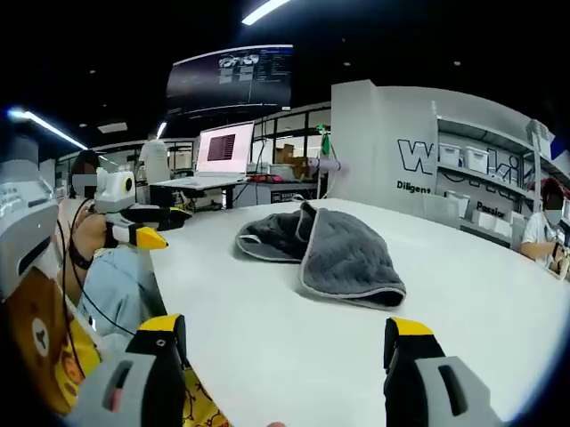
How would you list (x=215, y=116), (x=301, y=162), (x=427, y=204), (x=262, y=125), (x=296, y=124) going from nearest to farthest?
(x=215, y=116)
(x=427, y=204)
(x=301, y=162)
(x=296, y=124)
(x=262, y=125)

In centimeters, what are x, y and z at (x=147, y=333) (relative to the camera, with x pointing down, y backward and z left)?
(5.4, -6.6, 7.2)

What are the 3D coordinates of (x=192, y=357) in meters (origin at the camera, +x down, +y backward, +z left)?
(0.130, -0.139, 0.094)

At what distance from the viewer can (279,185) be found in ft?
7.77

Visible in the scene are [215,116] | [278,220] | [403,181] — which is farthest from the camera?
[403,181]

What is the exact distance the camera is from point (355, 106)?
2357 millimetres

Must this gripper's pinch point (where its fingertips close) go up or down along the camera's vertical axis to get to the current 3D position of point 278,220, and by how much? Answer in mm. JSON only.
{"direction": "up", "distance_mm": 73}

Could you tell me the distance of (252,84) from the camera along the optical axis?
575 millimetres

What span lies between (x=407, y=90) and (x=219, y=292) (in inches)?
125.99

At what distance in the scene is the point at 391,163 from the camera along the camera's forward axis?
2.22m

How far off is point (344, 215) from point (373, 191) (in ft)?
8.18

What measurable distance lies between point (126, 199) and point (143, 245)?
12.5cm

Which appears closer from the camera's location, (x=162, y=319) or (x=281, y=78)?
(x=162, y=319)

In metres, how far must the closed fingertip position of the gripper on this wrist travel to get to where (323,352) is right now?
0.09

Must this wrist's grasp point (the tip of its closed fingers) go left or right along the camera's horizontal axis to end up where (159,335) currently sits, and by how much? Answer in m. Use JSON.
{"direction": "left", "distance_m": 0.075}

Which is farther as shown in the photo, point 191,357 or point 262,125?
point 262,125

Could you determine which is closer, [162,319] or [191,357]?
[162,319]

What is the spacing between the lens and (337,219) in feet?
1.05

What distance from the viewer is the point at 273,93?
23.25 inches

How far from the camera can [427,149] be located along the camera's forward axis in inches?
71.00

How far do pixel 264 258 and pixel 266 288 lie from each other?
0.09 m

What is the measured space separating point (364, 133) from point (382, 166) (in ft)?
1.92

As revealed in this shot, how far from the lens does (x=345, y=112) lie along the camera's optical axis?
250.7 cm

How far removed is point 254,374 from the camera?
0.434ft

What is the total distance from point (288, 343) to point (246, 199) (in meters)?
2.50

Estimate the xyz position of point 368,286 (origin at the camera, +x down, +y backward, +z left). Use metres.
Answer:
(0.085, -0.247, -0.119)

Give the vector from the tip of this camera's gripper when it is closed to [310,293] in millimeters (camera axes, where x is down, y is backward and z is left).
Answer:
(40, -136, -24)
